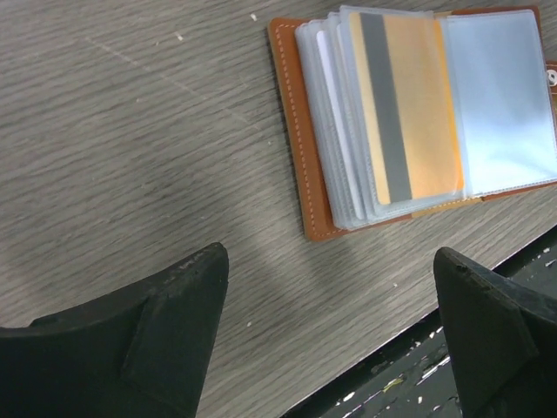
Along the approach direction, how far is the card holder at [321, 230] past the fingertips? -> The card holder at [321, 230] is 2.5 cm ahead.
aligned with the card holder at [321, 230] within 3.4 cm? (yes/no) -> yes
